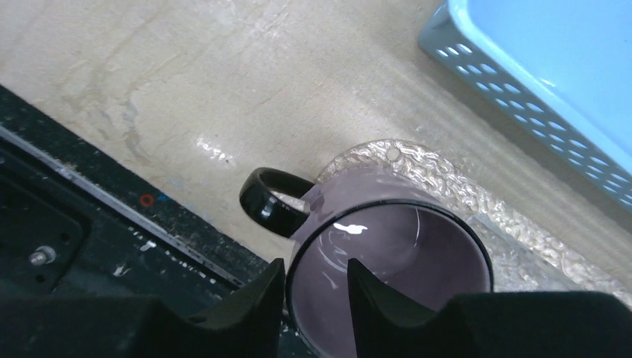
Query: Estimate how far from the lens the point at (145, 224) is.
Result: 233 mm.
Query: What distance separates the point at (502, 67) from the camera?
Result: 120 mm.
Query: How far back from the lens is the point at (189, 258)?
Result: 238 mm.
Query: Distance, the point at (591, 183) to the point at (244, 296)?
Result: 240 mm.
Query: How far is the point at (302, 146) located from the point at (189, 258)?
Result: 119 mm.
